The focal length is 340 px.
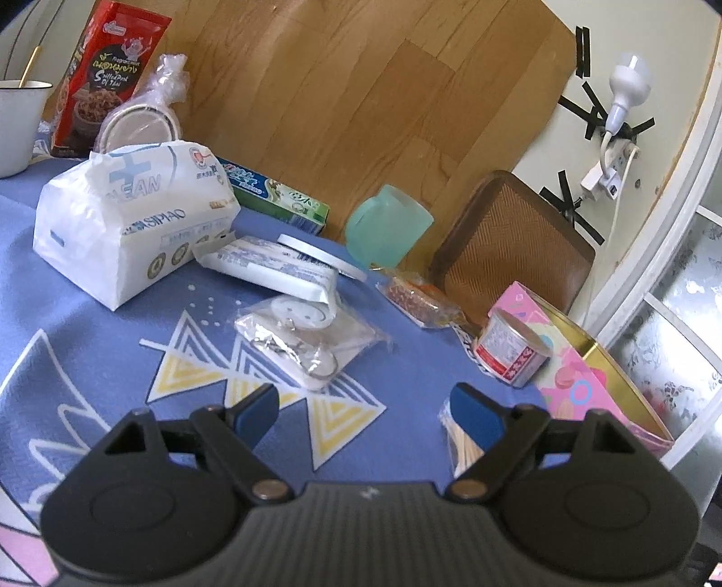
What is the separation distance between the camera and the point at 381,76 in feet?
1.266

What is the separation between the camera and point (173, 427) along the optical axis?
0.082 metres

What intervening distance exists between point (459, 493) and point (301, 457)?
0.105 m

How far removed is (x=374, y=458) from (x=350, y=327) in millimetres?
105

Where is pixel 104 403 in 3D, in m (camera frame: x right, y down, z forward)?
(-0.111, 0.039, 0.104)

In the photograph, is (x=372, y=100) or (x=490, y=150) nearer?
(x=372, y=100)

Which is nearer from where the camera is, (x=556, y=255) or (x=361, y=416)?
(x=361, y=416)

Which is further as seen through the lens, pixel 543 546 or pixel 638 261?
pixel 638 261

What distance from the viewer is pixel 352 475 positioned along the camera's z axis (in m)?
0.152

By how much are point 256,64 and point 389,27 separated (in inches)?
7.50

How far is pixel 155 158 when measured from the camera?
15.7 cm

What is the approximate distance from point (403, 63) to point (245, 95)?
225 mm

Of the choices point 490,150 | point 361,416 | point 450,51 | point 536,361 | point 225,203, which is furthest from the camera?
point 490,150

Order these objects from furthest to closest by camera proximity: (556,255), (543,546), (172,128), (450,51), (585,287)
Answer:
1. (585,287)
2. (556,255)
3. (450,51)
4. (172,128)
5. (543,546)

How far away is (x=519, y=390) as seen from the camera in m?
0.341

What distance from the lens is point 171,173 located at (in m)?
0.173

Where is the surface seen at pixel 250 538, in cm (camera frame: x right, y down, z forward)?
(-2.0, 3.8, 4.4)

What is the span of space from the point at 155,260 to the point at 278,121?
0.334 metres

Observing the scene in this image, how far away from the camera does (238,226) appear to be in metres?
0.321

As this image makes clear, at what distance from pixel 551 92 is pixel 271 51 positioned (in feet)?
1.452

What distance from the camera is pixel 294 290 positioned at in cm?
22.5

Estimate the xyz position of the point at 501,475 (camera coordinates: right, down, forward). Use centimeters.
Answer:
(2.9, 3.6, 6.3)

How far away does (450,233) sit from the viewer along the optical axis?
512 millimetres
